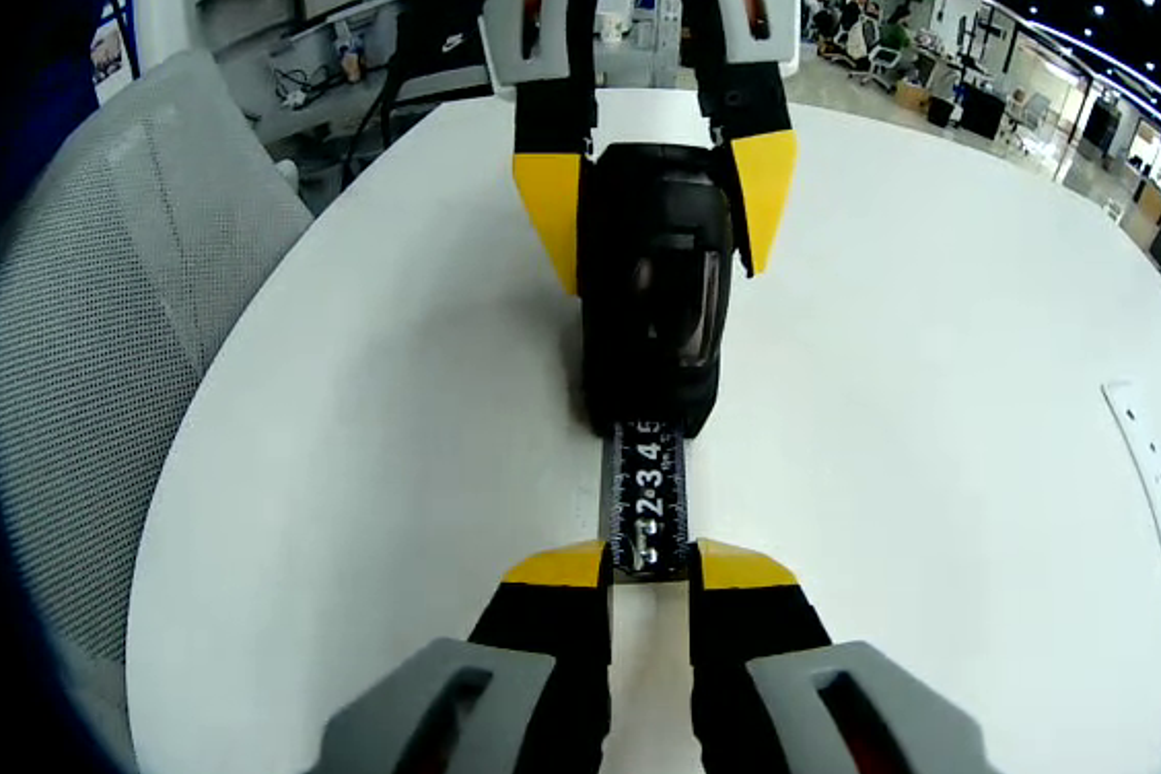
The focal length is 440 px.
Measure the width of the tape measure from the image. About 2.3 centimeters, judging by the image.
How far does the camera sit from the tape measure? 12.5 centimeters.
